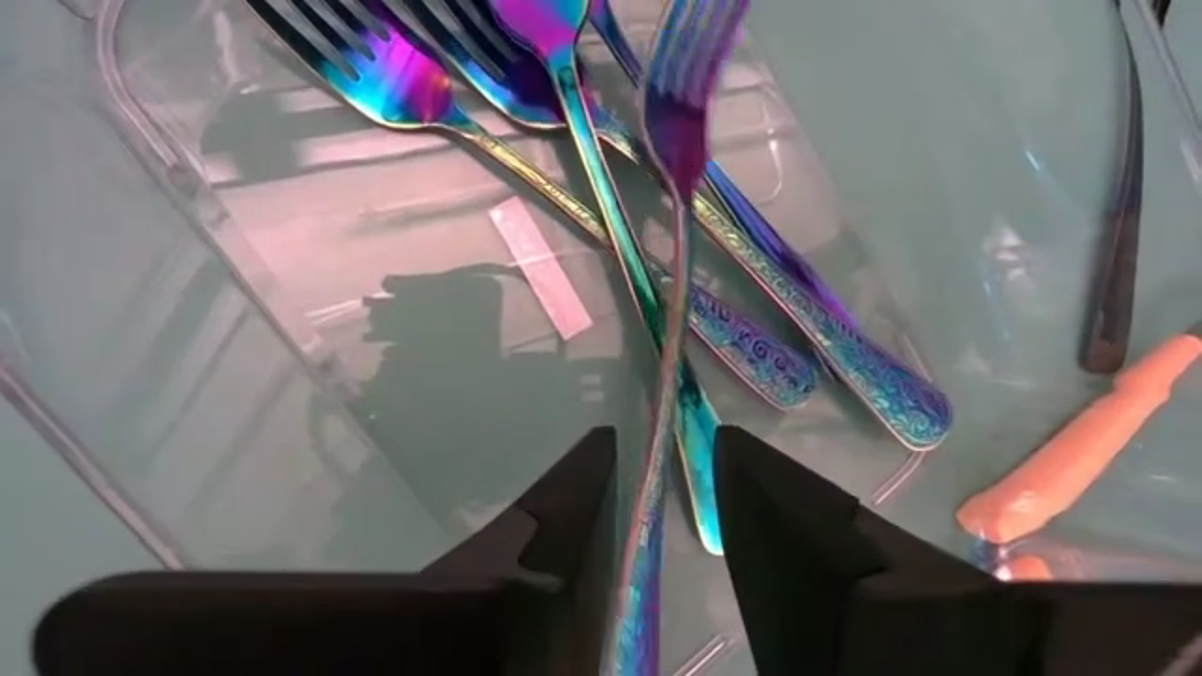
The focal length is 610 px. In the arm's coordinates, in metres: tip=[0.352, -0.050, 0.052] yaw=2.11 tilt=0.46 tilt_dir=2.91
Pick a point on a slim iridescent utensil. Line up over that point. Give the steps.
Slim iridescent utensil: at (678, 141)
Where the gripper would land: (573, 409)
Gap right in the image ~ 0.022 m
Gap up in the image ~ 0.068 m
Image right, in the arm's axes = (cos(yaw), sin(yaw)) = (cos(2.11), sin(2.11)) = (-0.513, 0.858)
Image up, in the arm's axes = (-sin(yaw), cos(yaw)) = (-0.858, -0.513)
Move = gap right * image right + gap up * image up = 0.022 * (-0.513, 0.858) + 0.068 * (-0.858, -0.513) = (-0.070, -0.016) m
New position = tip + move = (0.352, -0.050) + (-0.070, -0.016) = (0.282, -0.066) m
Distance to move = sqrt((-0.070)**2 + (-0.016)**2) = 0.072 m
Lined up already (within 0.02 m)? 0.072 >= 0.02, so no
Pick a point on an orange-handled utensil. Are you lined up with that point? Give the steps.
Orange-handled utensil: at (1003, 513)
Where the gripper would land: (573, 409)
Gap right in the image ~ 0.144 m
Gap up in the image ~ -0.040 m
Image right, in the arm's axes = (cos(yaw), sin(yaw)) = (cos(2.11), sin(2.11)) = (-0.513, 0.858)
Image up, in the arm's axes = (-sin(yaw), cos(yaw)) = (-0.858, -0.513)
Move = gap right * image right + gap up * image up = 0.144 * (-0.513, 0.858) + (-0.040) * (-0.858, -0.513) = (-0.040, 0.144) m
New position = tip + move = (0.352, -0.050) + (-0.040, 0.144) = (0.312, 0.094) m
Distance to move = sqrt((-0.040)**2 + 0.144**2) = 0.149 m
Lined up (within 0.02 m)? 0.149 >= 0.02, so no
